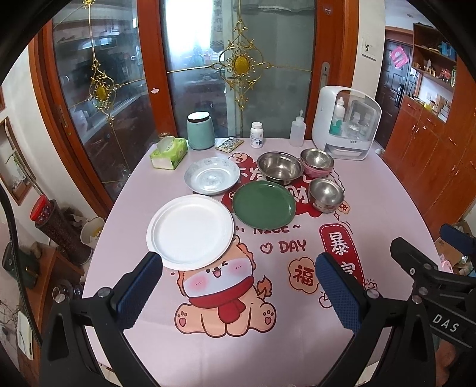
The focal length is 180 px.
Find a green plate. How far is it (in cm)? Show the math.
Pixel: (263, 204)
Edge pixels: (232, 205), (295, 205)
Size in pixels = 295 - 232 = 63 px
Real size: about 17.5 cm
Depth = focal length * real size / size in pixels = 180 * 17.5 / 63 = 50.0 cm
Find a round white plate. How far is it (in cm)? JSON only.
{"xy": [192, 230], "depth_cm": 46.1}
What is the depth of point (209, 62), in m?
0.559
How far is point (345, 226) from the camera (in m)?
0.457
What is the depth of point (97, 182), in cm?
100.7
